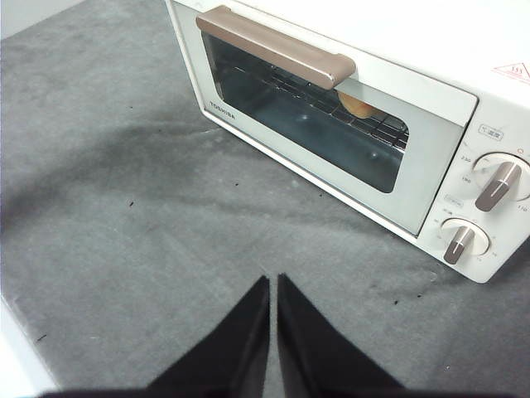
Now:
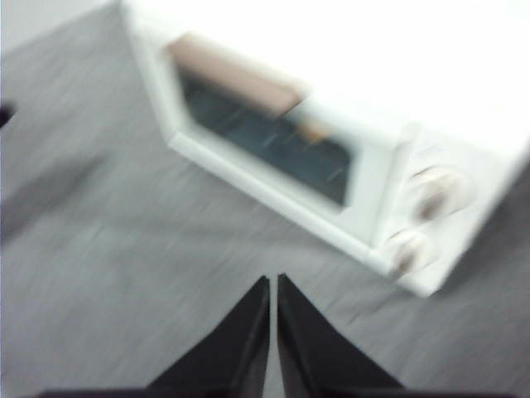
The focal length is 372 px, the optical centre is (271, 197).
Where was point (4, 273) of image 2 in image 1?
[38, 241]
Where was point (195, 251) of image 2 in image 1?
[228, 227]
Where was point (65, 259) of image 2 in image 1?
[98, 230]
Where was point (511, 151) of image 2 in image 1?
out of view
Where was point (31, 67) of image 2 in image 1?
[60, 32]
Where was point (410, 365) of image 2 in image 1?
[454, 355]
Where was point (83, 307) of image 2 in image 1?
[116, 278]
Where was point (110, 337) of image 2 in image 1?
[144, 310]
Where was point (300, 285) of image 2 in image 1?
[337, 266]
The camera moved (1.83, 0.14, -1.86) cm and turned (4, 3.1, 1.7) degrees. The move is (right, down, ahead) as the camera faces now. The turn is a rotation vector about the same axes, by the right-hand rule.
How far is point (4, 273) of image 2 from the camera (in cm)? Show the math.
In image 1: (38, 241)
Lens distortion: small
With the camera's turn undone = (38, 241) rotated by (-4, -3.1, -1.7) degrees = (8, 277)
Disparity in x = 8 - 4 = 4 px, too small to triangulate
Depth ~ 41.3 cm
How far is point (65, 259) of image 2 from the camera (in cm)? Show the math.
In image 1: (98, 230)
Lens distortion: small
With the camera's turn undone = (98, 230) rotated by (-4, -3.1, -1.7) degrees = (73, 263)
Disparity in x = 73 - 65 = 8 px, too small to triangulate
Depth ~ 42.0 cm
